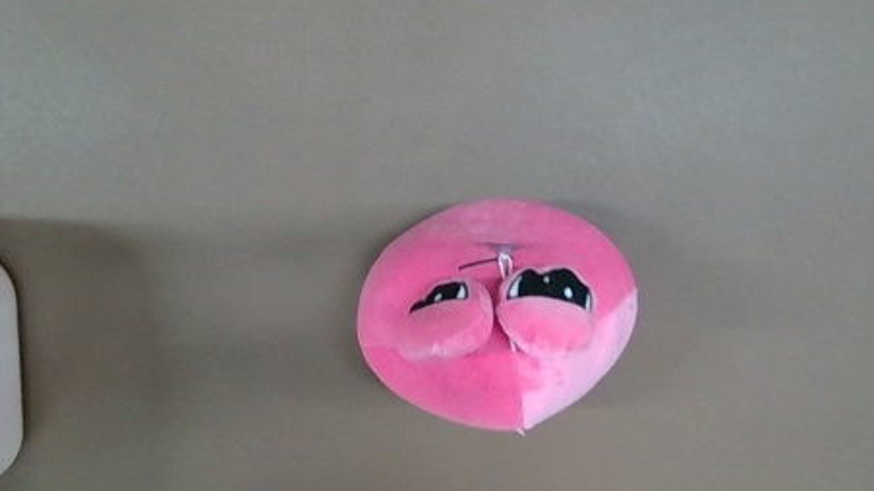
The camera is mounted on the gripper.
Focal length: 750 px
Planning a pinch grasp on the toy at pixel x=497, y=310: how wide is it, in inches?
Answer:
6.6 inches
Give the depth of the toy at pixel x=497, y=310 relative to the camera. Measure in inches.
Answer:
16.1 inches
